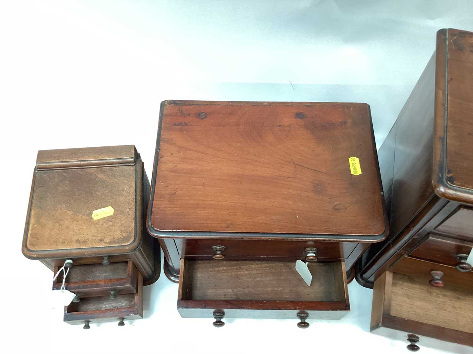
the open wooden drawer at (261, 291) z-depth: 855 millimetres
nearest to cam (the spot at (237, 68)|the drawer front at (265, 249)): the drawer front at (265, 249)
closest to lens, the spot at (341, 52) or the miniature mahogany chest of drawers at (264, 206): the miniature mahogany chest of drawers at (264, 206)
d(the string on paper tag at (63, 273), the open wooden drawer at (261, 291)): 275 millimetres
depth reading for the string on paper tag at (63, 273): 827 millimetres
